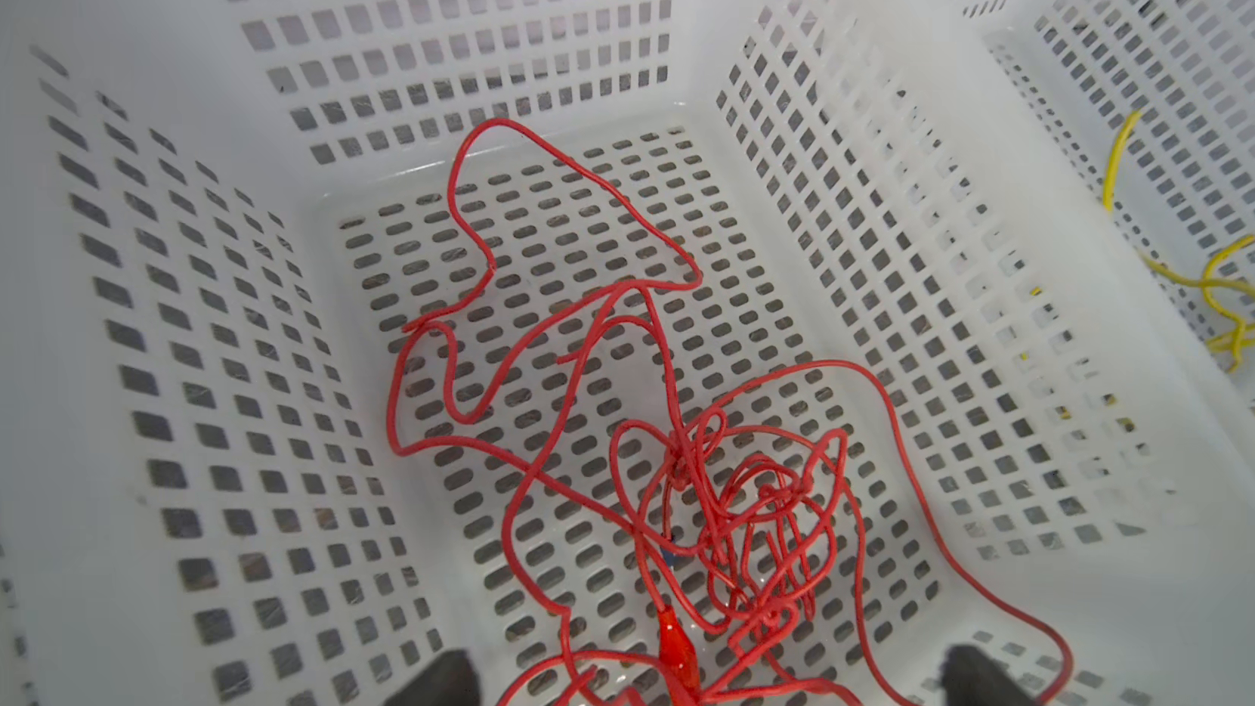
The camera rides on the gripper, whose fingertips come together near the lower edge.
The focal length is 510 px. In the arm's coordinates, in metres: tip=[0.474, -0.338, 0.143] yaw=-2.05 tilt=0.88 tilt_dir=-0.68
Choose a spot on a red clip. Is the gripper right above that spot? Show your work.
Red clip: pixel (678, 651)
Going straight down, the gripper lands at: (627, 653)
Gap right in the image ≈ 0.018 m
Gap up in the image ≈ 0.000 m
Image right, in the arm's axes = (cos(yaw), sin(yaw)) = (cos(-2.05), sin(-2.05)) = (-0.461, -0.887)
Image up, in the arm's axes = (-sin(yaw), cos(yaw)) = (0.887, -0.461)
Move = gap right × image right + gap up × image up = 0.018 × (-0.461, -0.887) + 0.000 × (0.887, -0.461) = (-0.008, -0.016) m
New position = tip + move = (0.474, -0.338) + (-0.008, -0.016) = (0.466, -0.354) m
Length of the move = √((-0.008)² + (-0.016)²) = 0.018 m
Lined up (within 0.02 m)? 0.018 < 0.02, so yes
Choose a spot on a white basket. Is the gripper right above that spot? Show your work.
White basket: pixel (214, 589)
Going straight down, the gripper lands at: (627, 653)
Gap right in the image ≈ -0.094 m
Gap up in the image ≈ 0.016 m
Image right, in the arm's axes = (cos(yaw), sin(yaw)) = (cos(-2.05), sin(-2.05)) = (-0.461, -0.887)
Image up, in the arm's axes = (-sin(yaw), cos(yaw)) = (0.887, -0.461)
Move = gap right × image right + gap up × image up = -0.094 × (-0.461, -0.887) + 0.016 × (0.887, -0.461) = (0.058, 0.076) m
New position = tip + move = (0.474, -0.338) + (0.058, 0.076) = (0.532, -0.262) m
Length of the move = √(0.058² + 0.076²) = 0.096 m
Lined up (within 0.02 m)? 0.096 ≥ 0.02, so no
